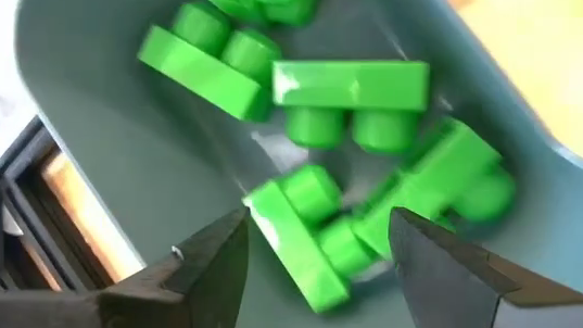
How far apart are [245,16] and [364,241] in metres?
0.12

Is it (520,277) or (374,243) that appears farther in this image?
(374,243)

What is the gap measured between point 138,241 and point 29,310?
120mm

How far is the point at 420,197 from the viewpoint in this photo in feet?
0.46

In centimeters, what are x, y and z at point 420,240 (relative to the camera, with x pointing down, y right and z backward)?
(1.9, 3.2, -8.6)

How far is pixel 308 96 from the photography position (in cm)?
14.8

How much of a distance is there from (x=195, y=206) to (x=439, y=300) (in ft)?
0.43

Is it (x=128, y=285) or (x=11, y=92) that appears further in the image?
(x=11, y=92)

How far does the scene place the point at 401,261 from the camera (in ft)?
0.32

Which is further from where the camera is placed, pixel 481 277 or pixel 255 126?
pixel 255 126

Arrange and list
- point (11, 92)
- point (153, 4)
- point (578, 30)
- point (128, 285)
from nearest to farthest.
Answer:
point (128, 285) → point (578, 30) → point (153, 4) → point (11, 92)

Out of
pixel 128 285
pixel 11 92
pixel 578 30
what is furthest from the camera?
pixel 11 92

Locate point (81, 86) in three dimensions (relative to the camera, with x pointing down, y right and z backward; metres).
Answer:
(-0.037, -0.100, -0.167)

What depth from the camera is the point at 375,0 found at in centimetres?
16.3

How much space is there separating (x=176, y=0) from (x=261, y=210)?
11.6 cm

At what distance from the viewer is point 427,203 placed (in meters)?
0.14

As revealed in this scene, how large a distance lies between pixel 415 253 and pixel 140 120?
154 mm

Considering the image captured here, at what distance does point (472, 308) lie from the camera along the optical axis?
0.217 feet

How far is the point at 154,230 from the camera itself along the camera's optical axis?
15.5cm

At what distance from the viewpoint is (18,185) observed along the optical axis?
9.40 inches

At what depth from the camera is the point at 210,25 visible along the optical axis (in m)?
0.17

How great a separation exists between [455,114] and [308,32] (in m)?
0.08

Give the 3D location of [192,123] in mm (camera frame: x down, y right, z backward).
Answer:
(-24, -58, -205)
